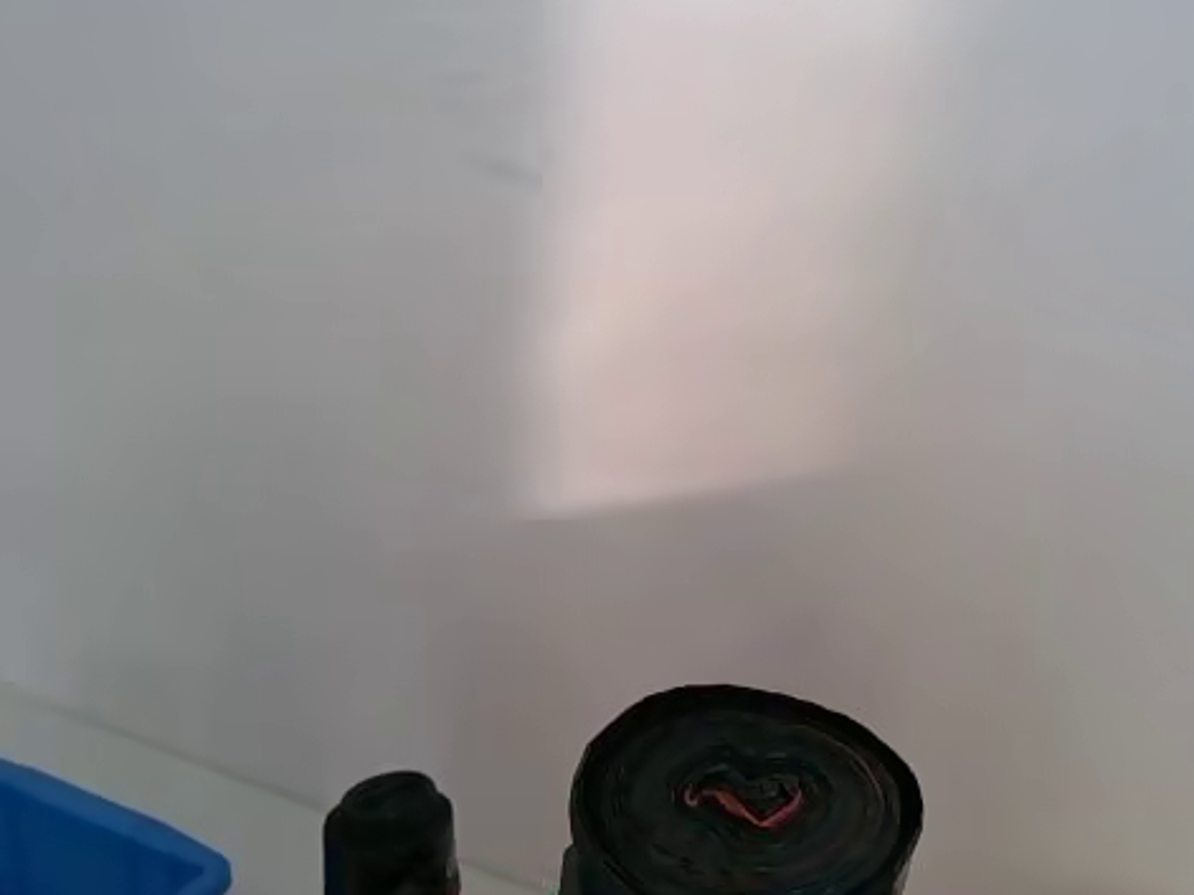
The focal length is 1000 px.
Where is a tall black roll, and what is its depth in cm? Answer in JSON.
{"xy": [746, 820], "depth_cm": 13.0}
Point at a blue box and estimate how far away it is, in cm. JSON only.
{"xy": [105, 891], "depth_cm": 42.9}
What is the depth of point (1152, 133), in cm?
31.8
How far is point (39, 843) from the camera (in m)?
0.436
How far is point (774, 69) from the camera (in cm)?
35.7
